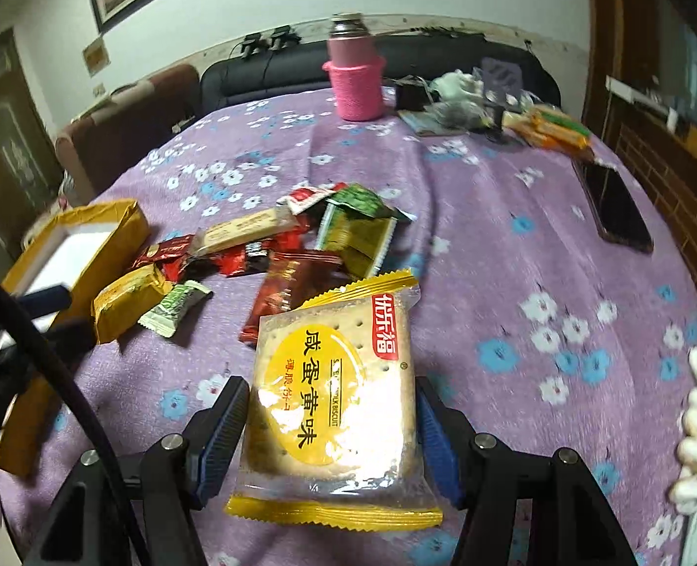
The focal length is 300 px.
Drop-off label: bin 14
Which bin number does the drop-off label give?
The label gives bin 14.

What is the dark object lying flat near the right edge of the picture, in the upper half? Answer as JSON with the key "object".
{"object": "smartphone"}

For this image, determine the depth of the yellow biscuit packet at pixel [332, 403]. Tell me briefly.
Its depth is about 96 millimetres.

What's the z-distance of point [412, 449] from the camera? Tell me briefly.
It's 80 millimetres away.

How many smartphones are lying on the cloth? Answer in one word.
One

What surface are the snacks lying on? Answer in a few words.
A purple floral cloth

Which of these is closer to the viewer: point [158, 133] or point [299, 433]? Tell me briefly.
Point [299, 433] is in front.

